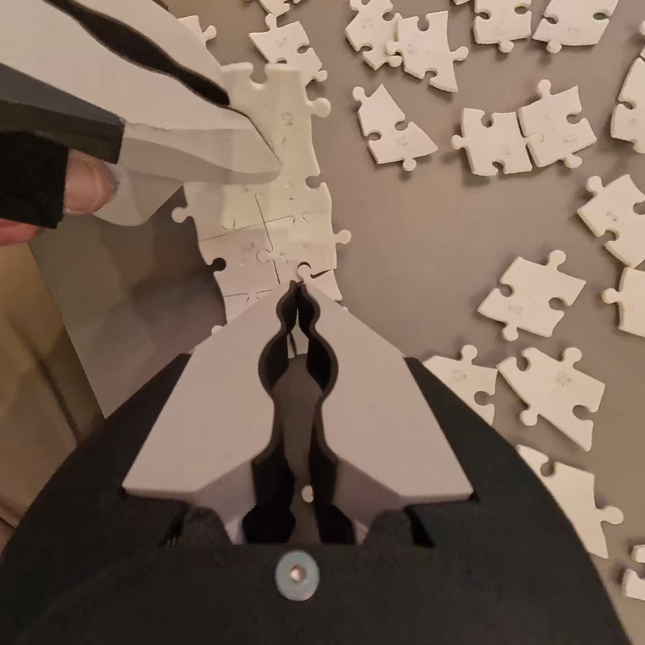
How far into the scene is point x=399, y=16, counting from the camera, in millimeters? 176 mm.
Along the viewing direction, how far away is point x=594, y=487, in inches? 5.5 in or so.
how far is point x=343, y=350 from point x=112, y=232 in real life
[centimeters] Roughly 13.5 cm.
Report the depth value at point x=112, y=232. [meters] 0.166 m.
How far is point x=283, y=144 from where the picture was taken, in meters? Around 0.128 m.
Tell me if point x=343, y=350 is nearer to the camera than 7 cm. no
